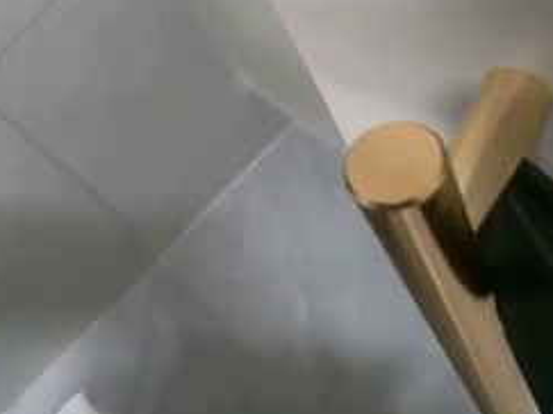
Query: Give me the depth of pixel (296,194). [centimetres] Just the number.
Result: 84.0
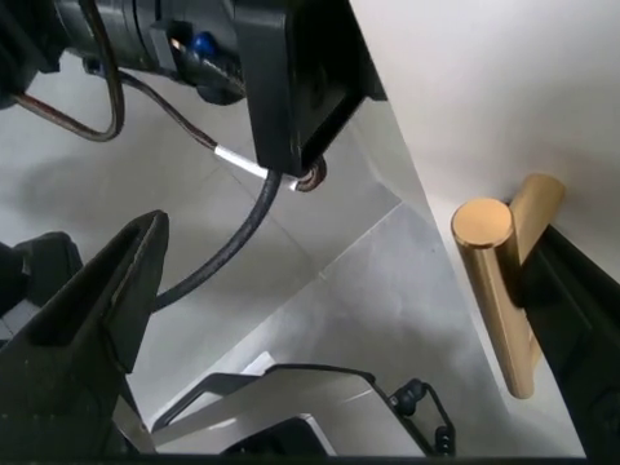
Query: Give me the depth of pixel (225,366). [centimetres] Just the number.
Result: 94.5
